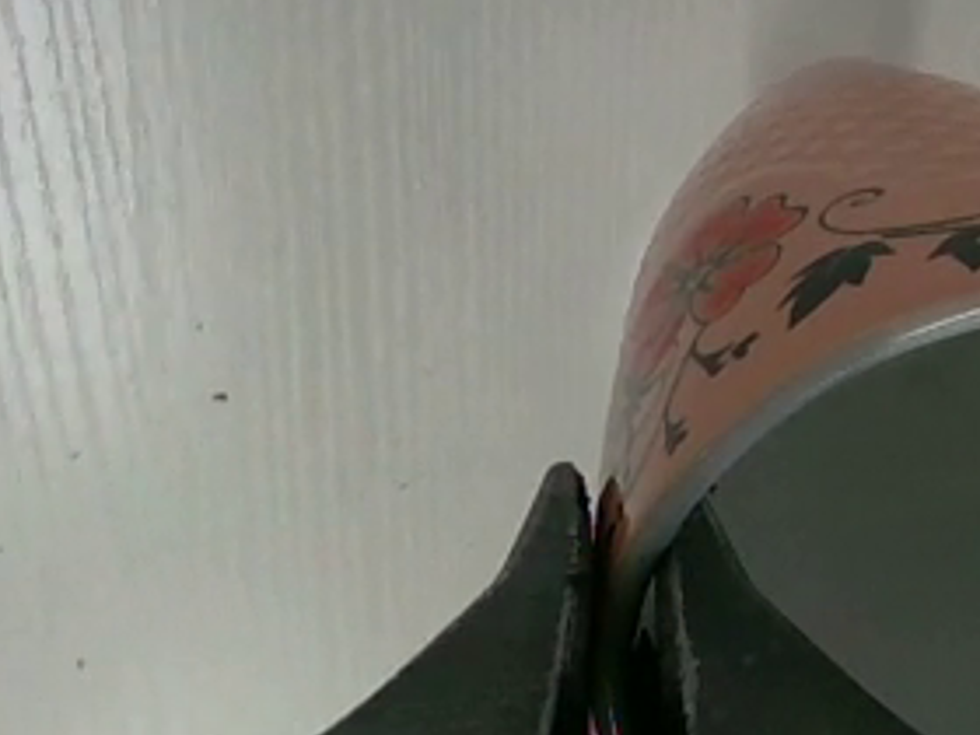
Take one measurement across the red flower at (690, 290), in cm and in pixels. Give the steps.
Real size ≈ 2.4 cm
Endpoints: (627, 348), (787, 202)
Size in pixels = √((787 - 627)² + (348 - 202)²) = 217 px
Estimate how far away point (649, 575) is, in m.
0.11
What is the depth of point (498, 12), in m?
0.25
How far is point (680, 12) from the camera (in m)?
0.25
